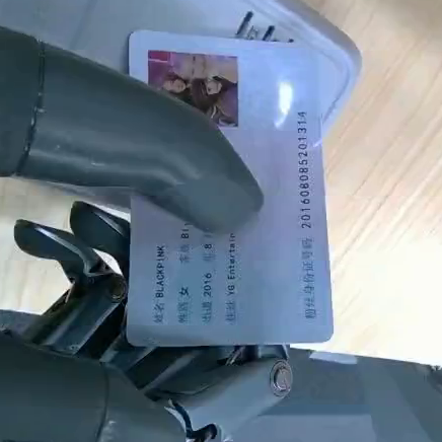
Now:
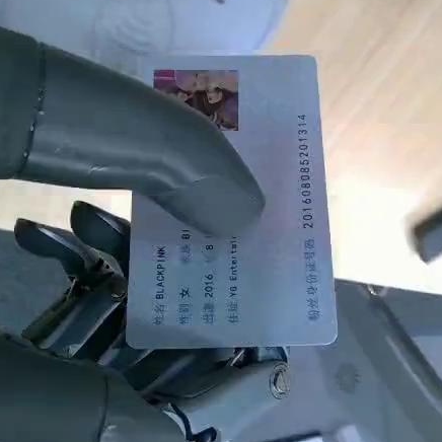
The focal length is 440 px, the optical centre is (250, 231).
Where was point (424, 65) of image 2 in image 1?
out of view
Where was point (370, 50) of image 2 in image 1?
out of view
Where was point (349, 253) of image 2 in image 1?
[421, 333]
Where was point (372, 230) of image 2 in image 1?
out of view
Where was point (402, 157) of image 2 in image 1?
out of view
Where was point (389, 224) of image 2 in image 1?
out of view
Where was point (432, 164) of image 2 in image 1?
out of view
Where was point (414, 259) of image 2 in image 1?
out of view
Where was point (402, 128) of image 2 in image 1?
out of view
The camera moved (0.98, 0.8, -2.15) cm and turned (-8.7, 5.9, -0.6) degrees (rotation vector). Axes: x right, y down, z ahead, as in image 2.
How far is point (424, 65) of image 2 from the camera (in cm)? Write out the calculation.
In image 1: out of view, so can't triangulate
Estimated depth ≈ 26.1 cm
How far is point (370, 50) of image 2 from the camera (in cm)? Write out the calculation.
In image 1: out of view, so can't triangulate
Estimated depth ≈ 23.7 cm
